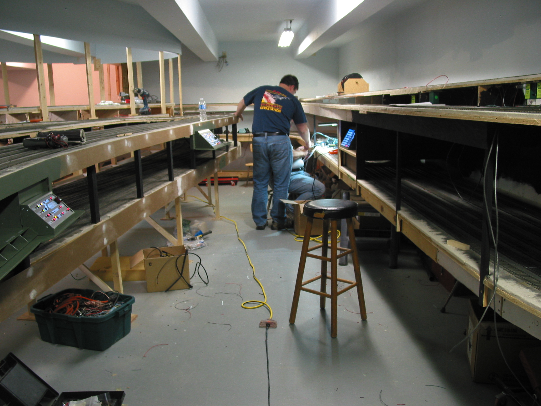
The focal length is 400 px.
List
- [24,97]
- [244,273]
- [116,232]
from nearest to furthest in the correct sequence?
[116,232] < [244,273] < [24,97]

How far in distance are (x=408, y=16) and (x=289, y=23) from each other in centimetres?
195

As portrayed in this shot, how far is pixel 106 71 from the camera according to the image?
30.1 feet

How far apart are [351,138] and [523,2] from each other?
180 cm

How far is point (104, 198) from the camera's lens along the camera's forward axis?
8.64ft

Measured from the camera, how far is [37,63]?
3740 millimetres

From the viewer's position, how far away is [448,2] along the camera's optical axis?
4.60 metres

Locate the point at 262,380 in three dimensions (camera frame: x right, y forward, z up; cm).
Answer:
(-4, 215, -94)

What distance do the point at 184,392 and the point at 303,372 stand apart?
25.1 inches

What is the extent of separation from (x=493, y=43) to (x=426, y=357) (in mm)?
3144

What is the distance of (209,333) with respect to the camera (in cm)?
262

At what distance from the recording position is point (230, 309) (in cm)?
295

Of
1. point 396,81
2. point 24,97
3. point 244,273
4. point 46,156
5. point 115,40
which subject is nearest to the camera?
point 46,156

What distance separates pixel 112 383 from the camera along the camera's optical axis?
7.01 feet

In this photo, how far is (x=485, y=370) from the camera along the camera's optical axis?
203 centimetres

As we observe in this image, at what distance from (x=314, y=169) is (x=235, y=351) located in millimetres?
3246

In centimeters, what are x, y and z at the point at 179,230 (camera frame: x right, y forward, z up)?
(-85, 379, -26)

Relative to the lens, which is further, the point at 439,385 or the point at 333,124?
the point at 333,124

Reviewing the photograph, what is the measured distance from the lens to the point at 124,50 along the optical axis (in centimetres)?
659

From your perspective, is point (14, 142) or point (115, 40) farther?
point (115, 40)

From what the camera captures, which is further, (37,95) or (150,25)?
(37,95)

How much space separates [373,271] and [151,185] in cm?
201

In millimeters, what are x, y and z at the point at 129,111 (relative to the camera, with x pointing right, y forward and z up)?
(-2426, 6980, 1584)
